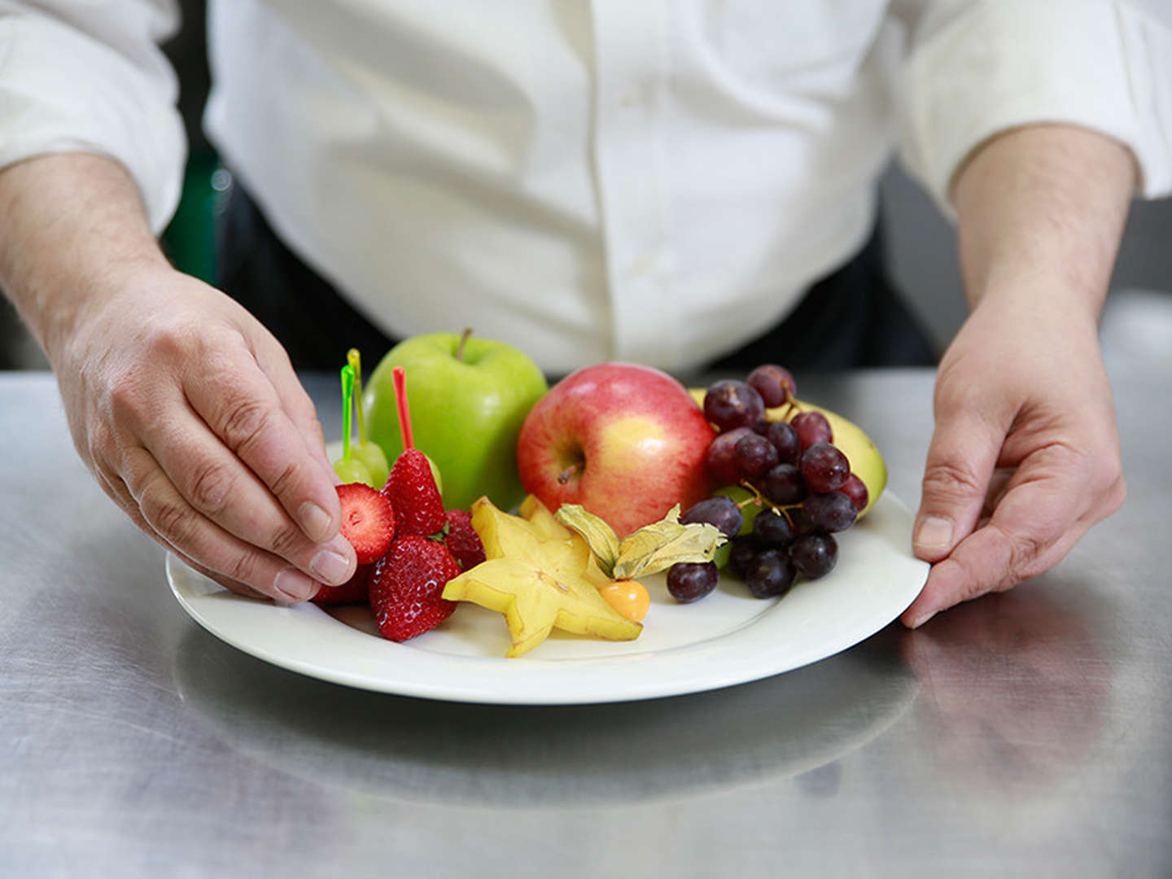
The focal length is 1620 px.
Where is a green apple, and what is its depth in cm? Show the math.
Pixel: (458, 410)
Opposite edges: (400, 343), (522, 497)
Span in the image = √((522 - 400)² + (497 - 343)²) = 196 px
Physical span ≈ 8.4 cm
Distance = focal length × physical span / span in the image = 1620 × 8.4 / 196 = 69.4 cm
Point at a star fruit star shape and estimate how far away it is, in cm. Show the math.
Pixel: (537, 583)
Opposite edges: (474, 526), (631, 639)
Span in the image = √((631 - 474)² + (639 - 526)²) = 193 px
Physical span ≈ 7.0 cm
Distance = focal length × physical span / span in the image = 1620 × 7.0 / 193 = 58.8 cm
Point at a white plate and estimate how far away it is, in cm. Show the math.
Pixel: (588, 662)
Opposite edges: (213, 633), (916, 592)
Span in the image = √((916 - 213)² + (633 - 592)²) = 704 px
Physical span ≈ 24.8 cm
Distance = focal length × physical span / span in the image = 1620 × 24.8 / 704 = 57.1 cm
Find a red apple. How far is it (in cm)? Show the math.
Pixel: (615, 445)
Opposite edges: (517, 441), (707, 448)
Span in the image = √((707 - 517)² + (448 - 441)²) = 190 px
Physical span ≈ 7.8 cm
Distance = focal length × physical span / span in the image = 1620 × 7.8 / 190 = 66.5 cm
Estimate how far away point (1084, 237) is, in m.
0.720
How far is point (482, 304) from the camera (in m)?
0.864
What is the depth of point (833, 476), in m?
0.614
